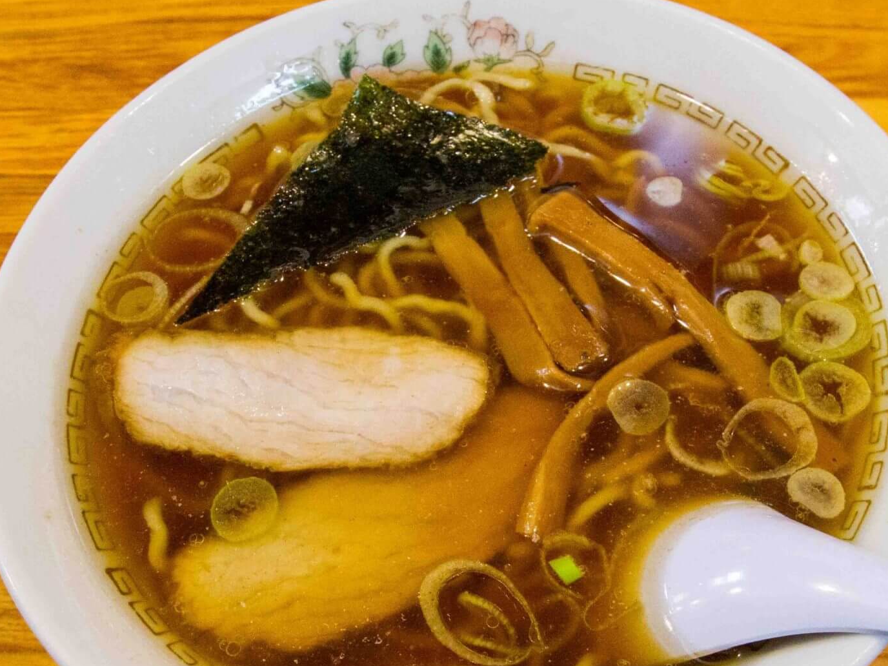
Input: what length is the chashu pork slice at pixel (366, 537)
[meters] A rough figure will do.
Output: 0.09m
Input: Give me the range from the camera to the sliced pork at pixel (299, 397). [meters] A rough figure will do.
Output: 0.21m
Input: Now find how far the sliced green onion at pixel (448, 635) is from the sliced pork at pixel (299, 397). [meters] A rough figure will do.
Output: 0.06m
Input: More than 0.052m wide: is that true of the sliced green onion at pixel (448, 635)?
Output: no
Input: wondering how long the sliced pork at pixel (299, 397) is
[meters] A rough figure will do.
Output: 0.08m
